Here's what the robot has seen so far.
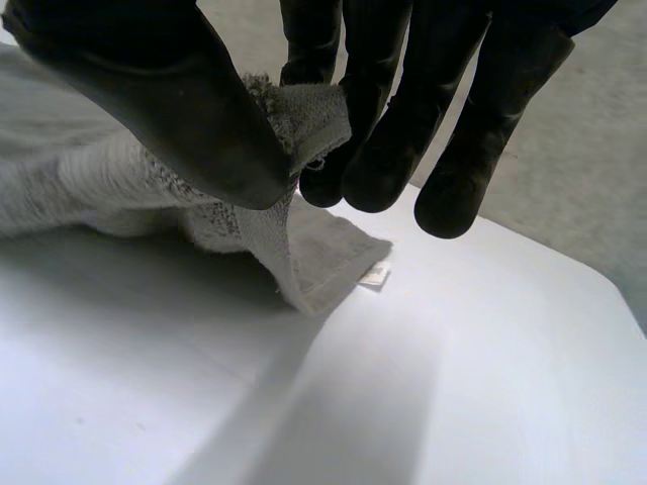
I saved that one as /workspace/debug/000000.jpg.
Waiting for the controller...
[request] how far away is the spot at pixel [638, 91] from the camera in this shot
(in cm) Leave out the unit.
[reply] 53.6
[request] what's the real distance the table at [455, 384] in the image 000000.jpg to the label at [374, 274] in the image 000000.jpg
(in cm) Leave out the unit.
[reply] 13.7
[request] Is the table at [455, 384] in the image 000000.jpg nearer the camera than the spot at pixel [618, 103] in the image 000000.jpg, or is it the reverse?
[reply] table at [455, 384] in the image 000000.jpg
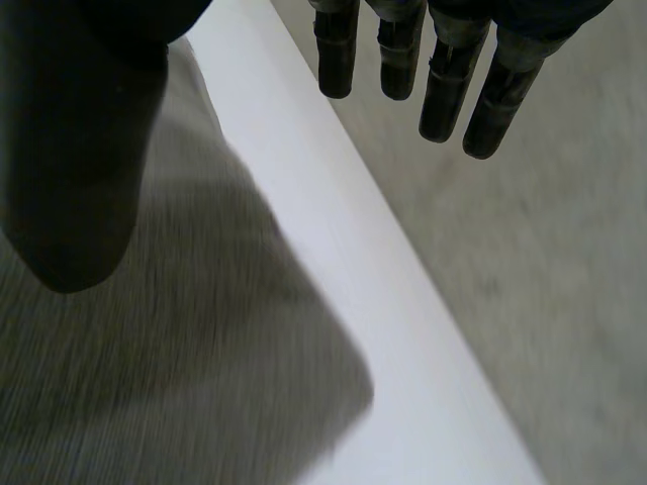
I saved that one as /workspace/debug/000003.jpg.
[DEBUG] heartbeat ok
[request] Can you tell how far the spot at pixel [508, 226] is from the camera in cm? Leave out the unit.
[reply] 56.1
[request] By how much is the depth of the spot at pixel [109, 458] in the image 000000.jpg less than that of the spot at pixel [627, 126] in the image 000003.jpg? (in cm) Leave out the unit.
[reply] 31.3
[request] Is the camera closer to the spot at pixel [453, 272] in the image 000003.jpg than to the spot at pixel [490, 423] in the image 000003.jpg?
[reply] no
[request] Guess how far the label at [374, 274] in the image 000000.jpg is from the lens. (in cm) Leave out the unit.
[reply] 40.1
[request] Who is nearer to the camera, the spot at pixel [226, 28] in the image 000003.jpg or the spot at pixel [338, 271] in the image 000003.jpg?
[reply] spot at pixel [338, 271] in the image 000003.jpg
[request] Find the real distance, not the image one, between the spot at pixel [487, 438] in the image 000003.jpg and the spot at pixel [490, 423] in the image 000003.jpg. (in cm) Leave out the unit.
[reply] 3.7
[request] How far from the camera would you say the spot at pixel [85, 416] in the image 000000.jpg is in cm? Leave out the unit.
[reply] 19.1
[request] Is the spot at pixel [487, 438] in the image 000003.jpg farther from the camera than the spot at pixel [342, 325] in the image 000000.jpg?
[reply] yes
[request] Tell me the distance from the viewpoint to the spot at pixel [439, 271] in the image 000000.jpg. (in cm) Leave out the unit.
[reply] 45.0
